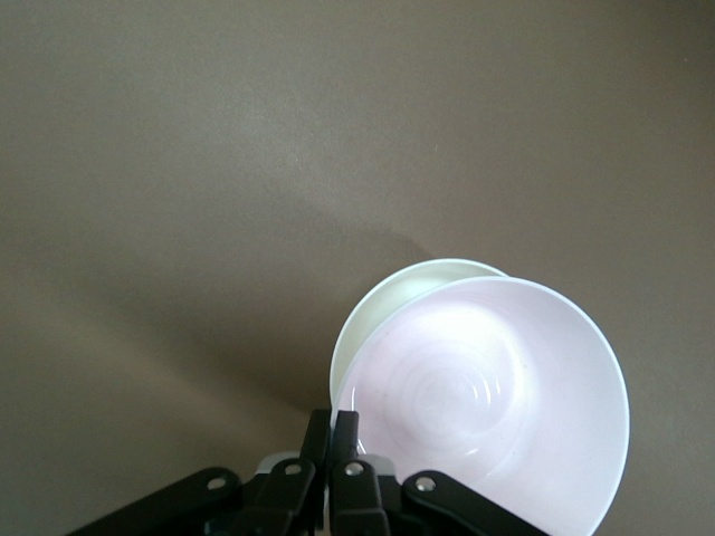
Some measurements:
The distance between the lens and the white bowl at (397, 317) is 7.8 in.
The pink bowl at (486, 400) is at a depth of 7.9 in.
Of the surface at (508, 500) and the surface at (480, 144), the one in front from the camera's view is the surface at (508, 500).
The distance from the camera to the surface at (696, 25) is 10.2 in.
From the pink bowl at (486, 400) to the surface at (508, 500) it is 1.7 in.
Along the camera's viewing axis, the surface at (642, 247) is 10.6 in out.
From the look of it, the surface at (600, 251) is 10.5 in from the camera.
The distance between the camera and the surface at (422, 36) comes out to 9.4 in.
